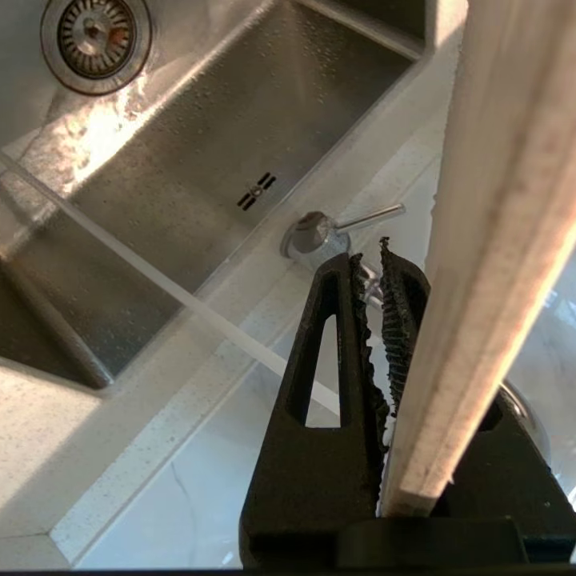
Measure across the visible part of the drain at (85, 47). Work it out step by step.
Physical span ≈ 10.9 cm
Edges: (42, 47), (149, 47)
Span in pixels = 149 − 42 = 107 px
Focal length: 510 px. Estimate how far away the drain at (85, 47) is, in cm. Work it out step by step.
Distance from the camera = focal length × physical span / span in pixels = 510 × 10.9 / 107 = 52.0 cm
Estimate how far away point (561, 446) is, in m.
0.513
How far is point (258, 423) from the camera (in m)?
0.566
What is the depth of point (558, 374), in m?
0.538
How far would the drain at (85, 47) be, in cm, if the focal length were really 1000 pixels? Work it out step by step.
Distance from the camera = focal length × physical span / span in pixels = 1000 × 10.9 / 107 = 101.9 cm
